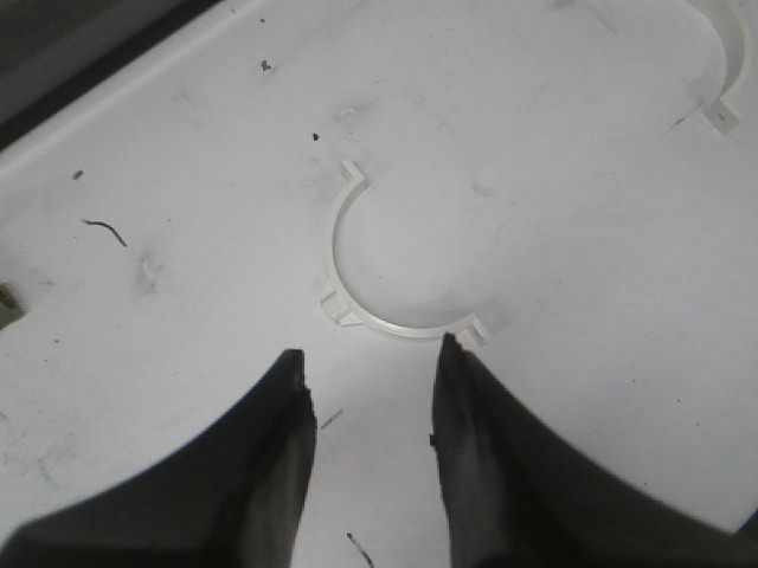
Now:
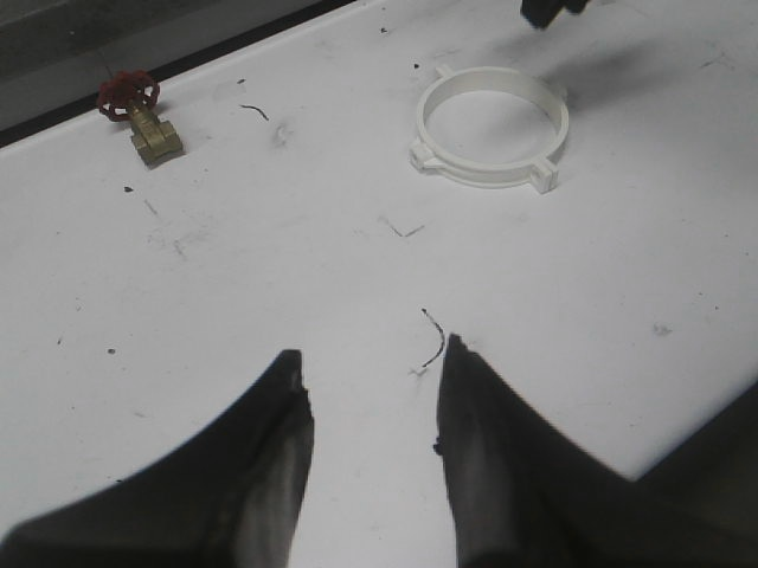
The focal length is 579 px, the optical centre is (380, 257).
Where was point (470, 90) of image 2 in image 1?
[389, 179]
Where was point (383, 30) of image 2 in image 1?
[265, 65]
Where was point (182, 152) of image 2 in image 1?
[19, 311]
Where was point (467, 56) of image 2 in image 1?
[381, 114]
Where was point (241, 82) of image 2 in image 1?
[77, 176]
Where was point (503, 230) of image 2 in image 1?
hidden
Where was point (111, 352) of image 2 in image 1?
out of view
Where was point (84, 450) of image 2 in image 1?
out of view
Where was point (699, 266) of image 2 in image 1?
[647, 453]
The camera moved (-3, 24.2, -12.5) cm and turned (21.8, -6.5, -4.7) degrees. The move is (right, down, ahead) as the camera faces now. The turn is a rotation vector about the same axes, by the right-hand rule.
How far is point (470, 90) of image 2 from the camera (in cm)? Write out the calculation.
Match in image 1: (389, 179)
Lens distortion: small
Corrected for the turn = (389, 179) rotated by (-21.8, 6.5, 4.7) degrees = (454, 407)
Shift in y = 407 - 90 = 317 px
Pixels from centre = 407 - 257 = 150 px
Depth = (focal length * move down - pixels from centre * move ahead) / shift = (579 * 24.2 - 150 * (-12.5)) / 317 = (14011.8 - (-1875)) / 317 = 15886.8 / 317 = 50.1 cm
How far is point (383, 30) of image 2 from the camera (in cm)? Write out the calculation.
Match in image 1: (265, 65)
Lens distortion: small
Corrected for the turn = (265, 65) rotated by (-21.8, 6.5, 4.7) degrees = (343, 287)
Shift in y = 287 - 30 = 257 px
Pixels from centre = 287 - 257 = 30 px
Depth = (focal length * move down - pixels from centre * move ahead) / shift = (579 * 24.2 - 30 * (-12.5)) / 257 = (14011.8 - (-375)) / 257 = 14386.8 / 257 = 56.0 cm
